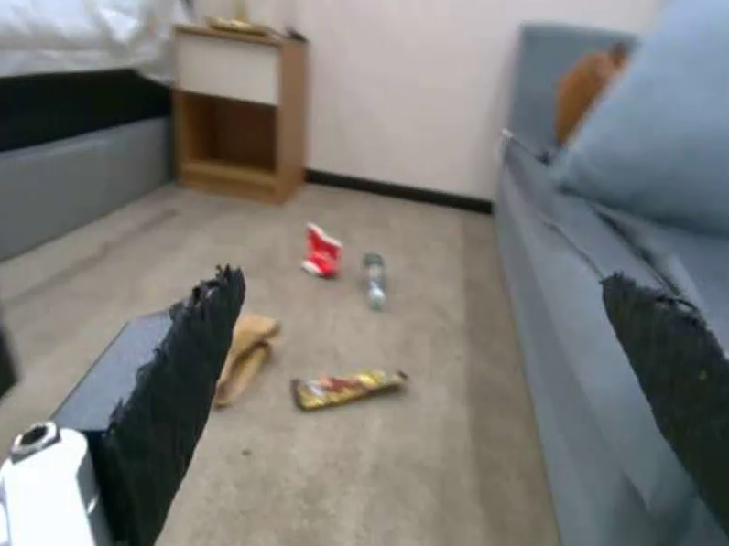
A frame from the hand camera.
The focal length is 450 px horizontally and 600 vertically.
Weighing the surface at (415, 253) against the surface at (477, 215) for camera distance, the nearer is the surface at (415, 253).
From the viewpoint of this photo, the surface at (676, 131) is 68.5 centimetres away.
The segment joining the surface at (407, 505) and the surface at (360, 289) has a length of 59.6 centimetres.
